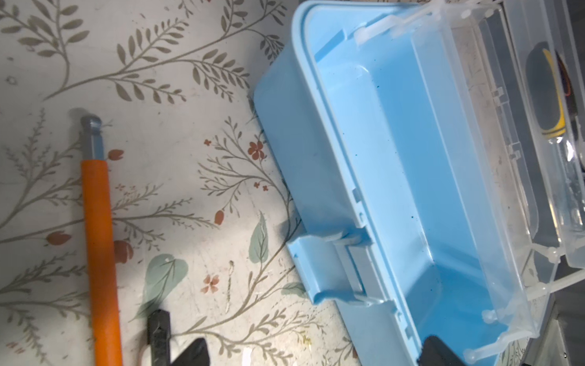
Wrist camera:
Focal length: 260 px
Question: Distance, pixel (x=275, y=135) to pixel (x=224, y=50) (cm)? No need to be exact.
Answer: 7cm.

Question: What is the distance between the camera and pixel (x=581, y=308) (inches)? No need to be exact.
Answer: 18in.

